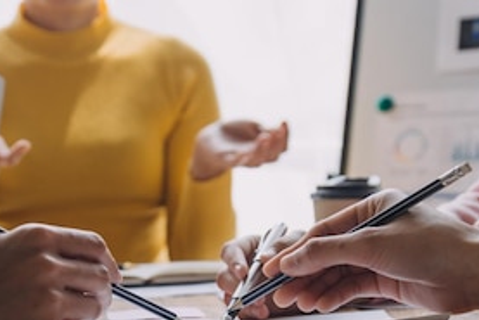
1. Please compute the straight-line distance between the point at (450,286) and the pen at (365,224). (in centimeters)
Somewhere around 7 cm.
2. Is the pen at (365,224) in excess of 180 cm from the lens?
No
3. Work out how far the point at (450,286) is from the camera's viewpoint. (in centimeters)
That's 88 cm.
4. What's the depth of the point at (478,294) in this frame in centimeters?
I'd estimate 87 cm.
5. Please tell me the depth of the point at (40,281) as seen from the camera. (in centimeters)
Its depth is about 83 cm.
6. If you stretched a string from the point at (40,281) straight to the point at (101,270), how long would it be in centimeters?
I get 5 cm.
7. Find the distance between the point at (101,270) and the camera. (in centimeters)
86 cm or so.
